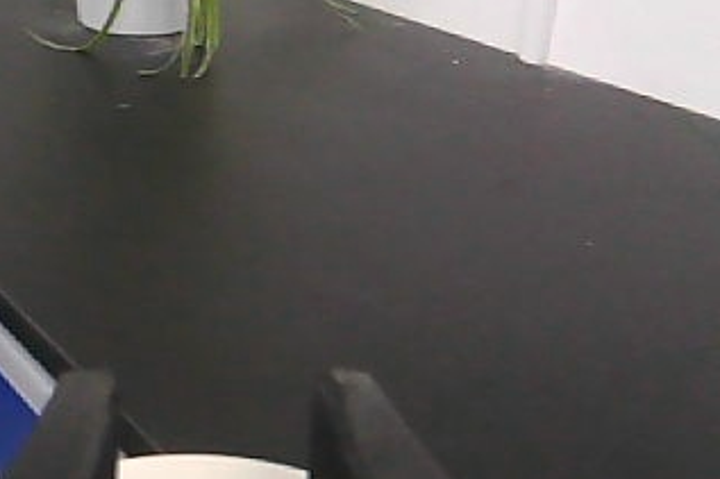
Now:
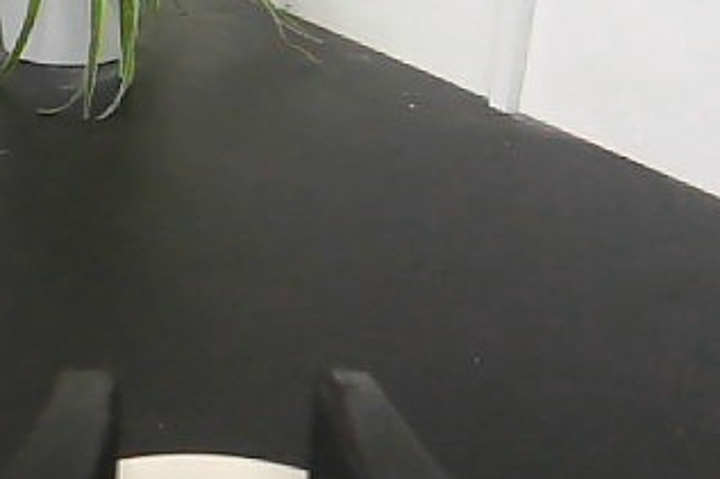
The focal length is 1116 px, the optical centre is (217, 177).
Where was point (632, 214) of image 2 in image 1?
[670, 137]
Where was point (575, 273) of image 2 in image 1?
[643, 181]
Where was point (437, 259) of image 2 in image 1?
[531, 174]
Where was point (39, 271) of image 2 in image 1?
[215, 192]
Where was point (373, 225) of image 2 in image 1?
[468, 152]
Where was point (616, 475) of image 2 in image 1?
out of view
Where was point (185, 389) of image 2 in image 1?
[377, 270]
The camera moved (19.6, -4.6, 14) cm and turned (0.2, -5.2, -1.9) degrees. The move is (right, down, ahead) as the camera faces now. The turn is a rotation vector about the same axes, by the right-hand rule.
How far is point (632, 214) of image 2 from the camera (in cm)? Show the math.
Same point in image 1: (670, 137)
Lens distortion: small
Without the rotation = (670, 137) rotated by (-0.2, 5.2, 1.9) degrees = (794, 157)
Shift in x = 794 - 632 = 162 px
Pixels from centre = 794 - 217 = 577 px
Depth = (focal length * move right - pixels from centre * move ahead) / shift = (1116 * 19.6 - 577 * 14) / 162 = (21873.6 - 8078) / 162 = 13795.6 / 162 = 85.2 cm
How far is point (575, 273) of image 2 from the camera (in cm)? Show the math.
Same point in image 1: (643, 181)
Lens distortion: small
Without the rotation = (643, 181) rotated by (-0.2, 5.2, 1.9) degrees = (763, 202)
Shift in x = 763 - 575 = 188 px
Pixels from centre = 763 - 217 = 546 px
Depth = (focal length * move right - pixels from centre * move ahead) / shift = (1116 * 19.6 - 546 * 14) / 188 = (21873.6 - 7644) / 188 = 14229.6 / 188 = 75.7 cm
